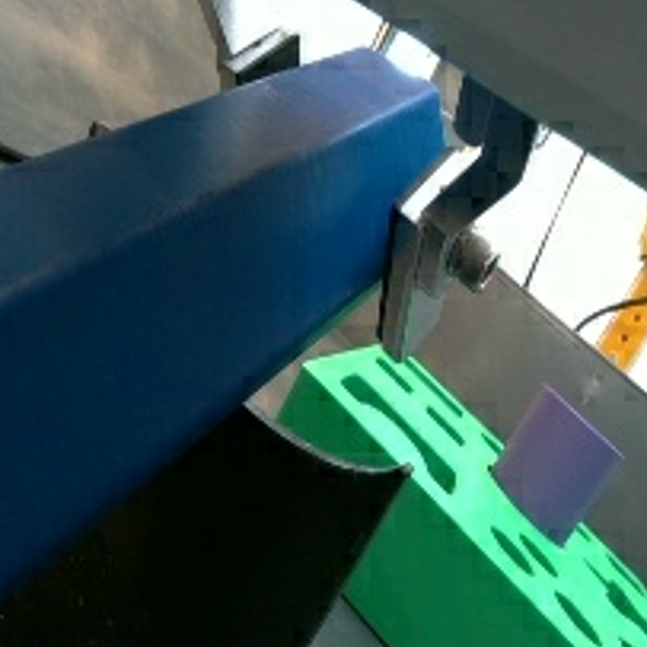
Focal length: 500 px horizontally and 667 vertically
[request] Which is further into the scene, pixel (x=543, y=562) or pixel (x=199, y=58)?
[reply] Pixel (x=199, y=58).
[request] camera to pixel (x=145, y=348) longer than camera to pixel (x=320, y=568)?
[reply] No.
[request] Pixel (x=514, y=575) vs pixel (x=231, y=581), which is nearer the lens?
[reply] Pixel (x=231, y=581).
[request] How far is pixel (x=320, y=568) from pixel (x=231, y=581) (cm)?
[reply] 2.4 centimeters.
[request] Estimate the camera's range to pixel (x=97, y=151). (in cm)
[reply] 8.8 centimeters.
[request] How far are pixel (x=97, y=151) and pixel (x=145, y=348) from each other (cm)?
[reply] 2.9 centimeters.
